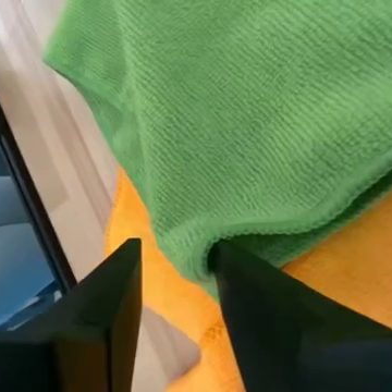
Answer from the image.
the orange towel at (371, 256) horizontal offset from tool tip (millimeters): right: 58
